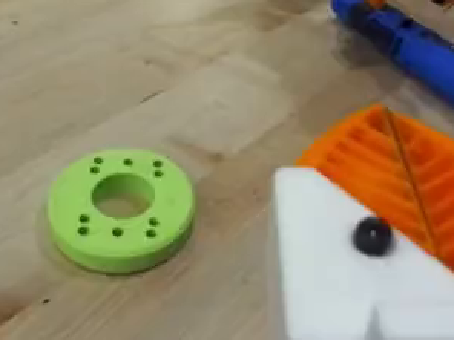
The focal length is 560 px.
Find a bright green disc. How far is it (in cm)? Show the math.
Position in the image: (111, 244)
Endpoints: (48, 212), (194, 212)
Size in pixels = 194 - 48 = 146 px
Real size ~ 8.5 cm
Distance from the camera = focal length * real size / size in pixels = 560 * 8.5 / 146 = 32.6 cm
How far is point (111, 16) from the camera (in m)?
0.55
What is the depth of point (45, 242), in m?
0.33
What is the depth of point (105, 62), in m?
0.48
